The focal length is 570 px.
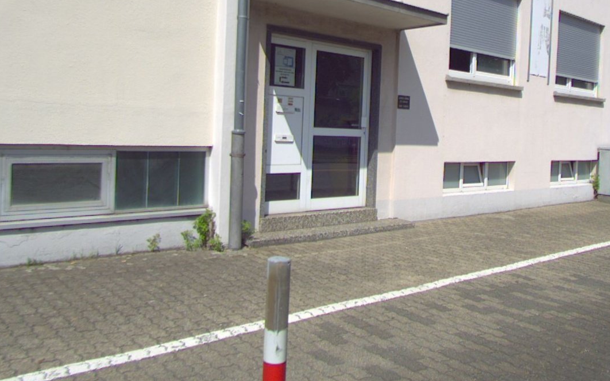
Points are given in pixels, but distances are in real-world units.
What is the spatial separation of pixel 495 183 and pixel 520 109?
1.31 metres

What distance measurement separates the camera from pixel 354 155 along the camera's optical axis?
8.06 meters

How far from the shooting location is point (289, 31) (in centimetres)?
649

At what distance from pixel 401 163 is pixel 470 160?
6.01 ft

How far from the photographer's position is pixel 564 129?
1062 centimetres

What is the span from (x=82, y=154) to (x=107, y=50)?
945 millimetres

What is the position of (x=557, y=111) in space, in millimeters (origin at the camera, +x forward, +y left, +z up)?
(10411, -4744, 1430)

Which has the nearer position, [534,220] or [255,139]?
[255,139]

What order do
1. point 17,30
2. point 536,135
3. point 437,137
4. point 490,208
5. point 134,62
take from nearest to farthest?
point 17,30 → point 134,62 → point 437,137 → point 490,208 → point 536,135

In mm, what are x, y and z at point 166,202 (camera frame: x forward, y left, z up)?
(5852, 1390, -113)

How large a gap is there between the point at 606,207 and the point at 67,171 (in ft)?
30.6

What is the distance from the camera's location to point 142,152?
5623mm

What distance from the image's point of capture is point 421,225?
7.73 metres

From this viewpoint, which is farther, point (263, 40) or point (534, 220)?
point (534, 220)

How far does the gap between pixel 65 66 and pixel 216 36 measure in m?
1.55

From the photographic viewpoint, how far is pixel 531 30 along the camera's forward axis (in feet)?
31.5

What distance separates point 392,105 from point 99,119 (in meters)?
3.95

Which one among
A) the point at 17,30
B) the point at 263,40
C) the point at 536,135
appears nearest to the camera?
the point at 17,30

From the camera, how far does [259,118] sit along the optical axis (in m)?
6.40

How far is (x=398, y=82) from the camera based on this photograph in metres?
7.71

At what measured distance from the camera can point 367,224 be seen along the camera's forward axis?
7.21 m

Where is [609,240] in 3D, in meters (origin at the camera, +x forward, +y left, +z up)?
(7.34, -3.97, -0.63)

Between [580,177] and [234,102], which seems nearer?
[234,102]
